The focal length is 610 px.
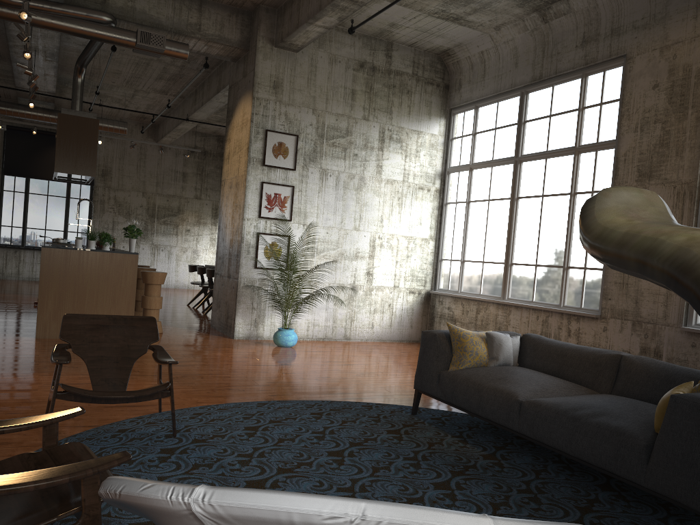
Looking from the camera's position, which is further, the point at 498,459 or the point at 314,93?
the point at 314,93

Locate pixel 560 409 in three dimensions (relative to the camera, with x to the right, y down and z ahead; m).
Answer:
(1.44, 0.87, 4.14)

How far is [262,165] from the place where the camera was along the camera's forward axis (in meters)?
9.68

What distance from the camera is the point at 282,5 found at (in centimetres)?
940

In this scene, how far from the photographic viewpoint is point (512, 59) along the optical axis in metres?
9.70

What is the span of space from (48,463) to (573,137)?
25.9 ft

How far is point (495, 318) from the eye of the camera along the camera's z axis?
9693mm

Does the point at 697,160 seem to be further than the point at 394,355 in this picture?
No

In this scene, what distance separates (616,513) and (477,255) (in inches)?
271

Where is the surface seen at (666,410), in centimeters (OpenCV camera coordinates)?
(183, 74, 350)

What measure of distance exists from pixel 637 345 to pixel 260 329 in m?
5.54

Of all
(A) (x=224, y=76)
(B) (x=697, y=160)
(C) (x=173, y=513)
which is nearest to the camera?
(C) (x=173, y=513)

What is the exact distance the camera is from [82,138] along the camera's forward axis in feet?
35.1

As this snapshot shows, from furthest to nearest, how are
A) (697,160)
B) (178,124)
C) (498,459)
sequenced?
(178,124) → (697,160) → (498,459)

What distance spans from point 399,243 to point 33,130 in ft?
36.9

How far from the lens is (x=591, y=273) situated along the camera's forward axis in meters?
8.14

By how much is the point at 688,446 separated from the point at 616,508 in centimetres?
81

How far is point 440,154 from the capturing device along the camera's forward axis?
36.7ft

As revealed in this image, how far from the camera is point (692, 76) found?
695 centimetres

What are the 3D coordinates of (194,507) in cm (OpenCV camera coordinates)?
(-26, 37, 100)

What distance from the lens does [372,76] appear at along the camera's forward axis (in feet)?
34.3

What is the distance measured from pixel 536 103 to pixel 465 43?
194 centimetres

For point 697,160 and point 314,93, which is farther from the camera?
point 314,93
